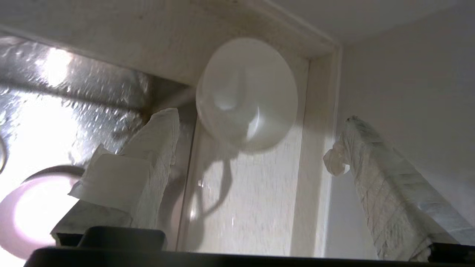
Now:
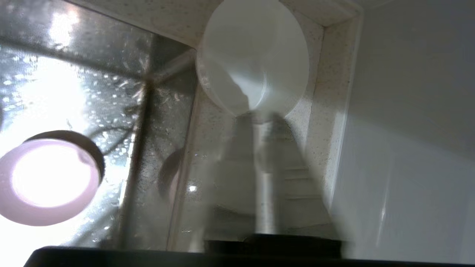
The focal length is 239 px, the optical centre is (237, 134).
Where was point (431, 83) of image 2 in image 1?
[405, 109]
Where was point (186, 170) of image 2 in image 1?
[188, 197]
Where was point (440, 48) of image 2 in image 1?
[409, 79]
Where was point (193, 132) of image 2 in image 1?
[193, 163]
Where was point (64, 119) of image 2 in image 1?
[65, 153]
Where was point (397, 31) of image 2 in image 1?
[373, 63]
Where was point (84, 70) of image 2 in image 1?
[86, 106]
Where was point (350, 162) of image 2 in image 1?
[342, 183]
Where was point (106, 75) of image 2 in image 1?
[107, 110]
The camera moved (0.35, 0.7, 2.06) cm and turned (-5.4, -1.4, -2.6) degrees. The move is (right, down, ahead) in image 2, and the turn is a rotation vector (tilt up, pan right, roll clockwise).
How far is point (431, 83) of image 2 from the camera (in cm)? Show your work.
In image 1: (405, 109)
Lens distortion: small
Corrected for the turn = (405, 109) rotated by (5.4, 1.4, 2.6) degrees = (418, 93)
Disparity in x = 418 − 431 = -13 px
Pixels from centre = 418 − 237 = 181 px
Depth = (focal length × move right − pixels from centre × move ahead) / disparity = (239 × 0.35 − 181 × 2.06) / (-13) = (83.65 − 372.86) / (-13) = -289.21 / (-13) = 22.2 cm
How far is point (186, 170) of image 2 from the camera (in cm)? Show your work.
In image 1: (188, 197)
Lens distortion: small
Corrected for the turn = (188, 197) rotated by (5.4, 1.4, 2.6) degrees = (193, 171)
Disparity in x = 193 − 186 = 7 px, too small to triangulate
Estimated depth ≈ 25.7 cm
